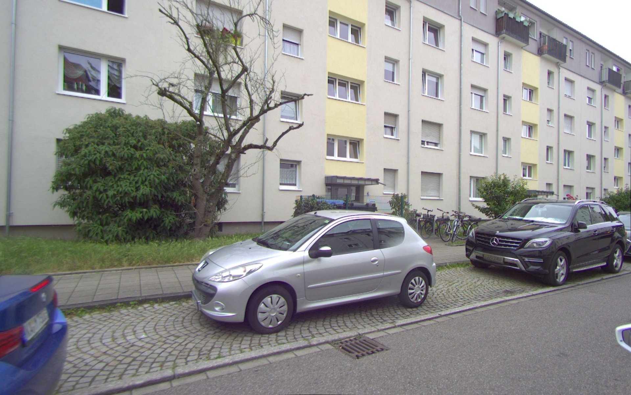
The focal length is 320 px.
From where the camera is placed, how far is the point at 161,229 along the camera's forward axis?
875 centimetres

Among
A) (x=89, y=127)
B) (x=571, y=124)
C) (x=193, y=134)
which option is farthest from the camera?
(x=571, y=124)

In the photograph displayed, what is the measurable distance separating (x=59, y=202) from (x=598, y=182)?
3866 centimetres

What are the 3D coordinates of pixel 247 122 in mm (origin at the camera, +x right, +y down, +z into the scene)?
(-2104, -2240, 9729)

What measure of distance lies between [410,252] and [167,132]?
7.24 meters

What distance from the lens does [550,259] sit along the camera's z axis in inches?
262

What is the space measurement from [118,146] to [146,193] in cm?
131

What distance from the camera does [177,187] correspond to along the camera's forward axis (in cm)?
887

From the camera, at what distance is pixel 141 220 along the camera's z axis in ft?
28.5

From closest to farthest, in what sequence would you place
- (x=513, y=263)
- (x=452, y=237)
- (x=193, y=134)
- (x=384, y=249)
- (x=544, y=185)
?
1. (x=384, y=249)
2. (x=513, y=263)
3. (x=193, y=134)
4. (x=452, y=237)
5. (x=544, y=185)

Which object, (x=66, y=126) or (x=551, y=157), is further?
(x=551, y=157)

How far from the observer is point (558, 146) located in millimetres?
25642

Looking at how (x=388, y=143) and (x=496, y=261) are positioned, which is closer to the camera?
(x=496, y=261)

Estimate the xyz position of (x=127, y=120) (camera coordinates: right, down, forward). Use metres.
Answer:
(-5.01, -1.99, 8.51)

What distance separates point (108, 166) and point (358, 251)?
21.4 feet

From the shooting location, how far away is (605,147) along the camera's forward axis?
3024 centimetres

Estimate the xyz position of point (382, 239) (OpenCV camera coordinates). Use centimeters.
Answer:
(112, 66, 561)

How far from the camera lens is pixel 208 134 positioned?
411 inches

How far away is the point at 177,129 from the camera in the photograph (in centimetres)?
908

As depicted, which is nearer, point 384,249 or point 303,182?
point 384,249

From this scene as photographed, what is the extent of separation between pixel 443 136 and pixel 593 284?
13.4 m

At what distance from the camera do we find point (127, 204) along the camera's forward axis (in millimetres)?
8342

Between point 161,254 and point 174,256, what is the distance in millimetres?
264
